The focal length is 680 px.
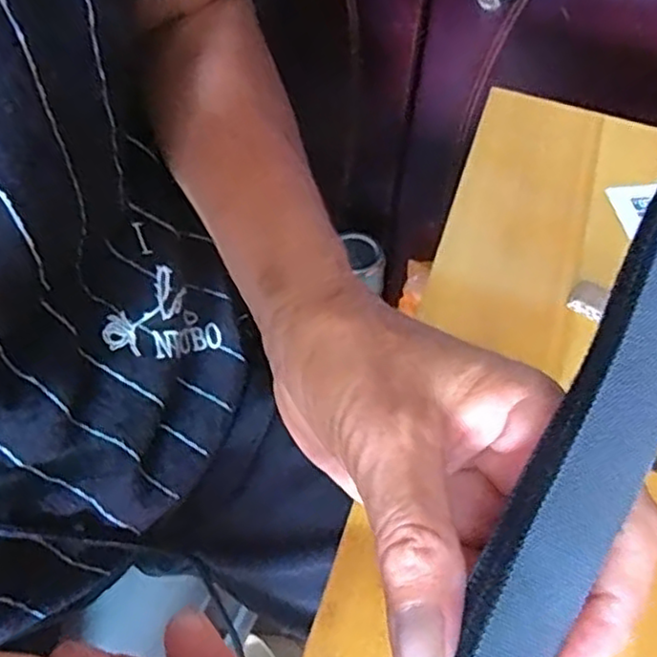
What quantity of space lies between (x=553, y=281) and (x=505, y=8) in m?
0.273

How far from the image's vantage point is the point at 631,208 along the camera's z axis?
397mm

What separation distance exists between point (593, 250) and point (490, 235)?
2.24 inches

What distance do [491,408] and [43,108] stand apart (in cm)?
14.7

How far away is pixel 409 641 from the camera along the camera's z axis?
140 mm

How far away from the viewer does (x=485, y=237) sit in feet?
1.285

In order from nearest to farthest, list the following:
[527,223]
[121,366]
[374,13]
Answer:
1. [121,366]
2. [527,223]
3. [374,13]

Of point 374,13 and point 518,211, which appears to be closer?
point 518,211

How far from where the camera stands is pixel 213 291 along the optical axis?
35.7cm

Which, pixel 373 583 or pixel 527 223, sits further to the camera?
pixel 527 223

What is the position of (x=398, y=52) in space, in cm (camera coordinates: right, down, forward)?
(5.9, -22.7, 58.5)

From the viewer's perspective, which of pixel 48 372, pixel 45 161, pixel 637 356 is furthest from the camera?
pixel 48 372

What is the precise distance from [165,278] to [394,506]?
0.648 ft

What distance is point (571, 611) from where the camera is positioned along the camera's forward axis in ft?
0.455

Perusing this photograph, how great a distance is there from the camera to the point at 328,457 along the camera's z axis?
0.695ft

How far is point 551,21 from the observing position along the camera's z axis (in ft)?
1.780

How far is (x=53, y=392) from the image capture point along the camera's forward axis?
0.835ft

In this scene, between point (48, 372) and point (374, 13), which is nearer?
point (48, 372)

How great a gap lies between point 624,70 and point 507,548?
1.636 feet

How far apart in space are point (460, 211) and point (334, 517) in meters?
0.189

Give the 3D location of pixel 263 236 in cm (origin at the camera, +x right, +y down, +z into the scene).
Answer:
(-2.3, -3.2, 24.3)

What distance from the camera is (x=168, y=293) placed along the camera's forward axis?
0.320m

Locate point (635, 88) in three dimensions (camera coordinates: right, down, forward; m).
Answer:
(0.237, -0.183, 0.536)
